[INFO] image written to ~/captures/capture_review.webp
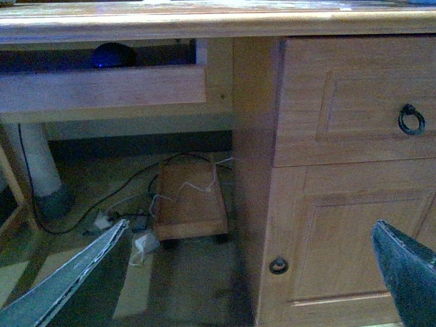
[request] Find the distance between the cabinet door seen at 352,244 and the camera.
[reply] 0.595 m
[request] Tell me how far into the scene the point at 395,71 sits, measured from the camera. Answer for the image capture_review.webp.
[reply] 0.396 m
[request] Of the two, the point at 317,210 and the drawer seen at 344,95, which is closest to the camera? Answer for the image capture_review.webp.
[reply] The drawer seen at 344,95
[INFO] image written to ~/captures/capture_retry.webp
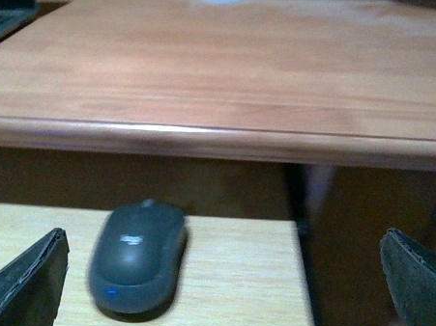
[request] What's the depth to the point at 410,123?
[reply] 0.301 m
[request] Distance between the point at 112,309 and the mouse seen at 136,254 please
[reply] 0.035 m
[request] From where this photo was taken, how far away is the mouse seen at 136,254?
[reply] 0.240 m
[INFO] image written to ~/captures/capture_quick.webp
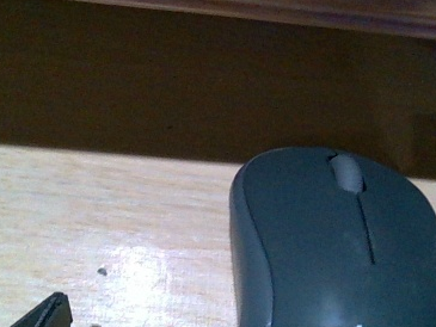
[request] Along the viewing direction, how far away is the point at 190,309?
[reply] 0.128 m
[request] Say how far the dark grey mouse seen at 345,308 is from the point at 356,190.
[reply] 0.034 m
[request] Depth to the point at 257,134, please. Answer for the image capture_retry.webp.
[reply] 0.279 m
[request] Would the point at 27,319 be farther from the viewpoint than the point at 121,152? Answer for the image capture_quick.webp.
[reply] No
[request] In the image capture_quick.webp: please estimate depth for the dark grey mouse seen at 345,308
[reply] 0.099 m
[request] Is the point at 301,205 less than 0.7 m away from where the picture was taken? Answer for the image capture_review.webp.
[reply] Yes
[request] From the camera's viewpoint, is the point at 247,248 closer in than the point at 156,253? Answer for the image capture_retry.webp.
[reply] No
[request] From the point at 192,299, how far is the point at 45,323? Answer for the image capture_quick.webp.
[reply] 0.051 m
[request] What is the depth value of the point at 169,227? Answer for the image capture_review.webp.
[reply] 1.064 m
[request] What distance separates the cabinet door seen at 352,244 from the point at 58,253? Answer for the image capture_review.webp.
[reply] 1.002 m
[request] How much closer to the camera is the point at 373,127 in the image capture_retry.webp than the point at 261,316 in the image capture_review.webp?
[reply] 0.404 m
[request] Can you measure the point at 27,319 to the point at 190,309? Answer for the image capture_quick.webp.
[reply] 0.051 m
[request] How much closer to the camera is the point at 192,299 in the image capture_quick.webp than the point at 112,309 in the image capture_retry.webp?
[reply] 0.099 m
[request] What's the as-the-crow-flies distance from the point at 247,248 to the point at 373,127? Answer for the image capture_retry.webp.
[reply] 0.130 m
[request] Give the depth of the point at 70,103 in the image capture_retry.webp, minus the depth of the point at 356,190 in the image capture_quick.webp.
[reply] 0.181 m
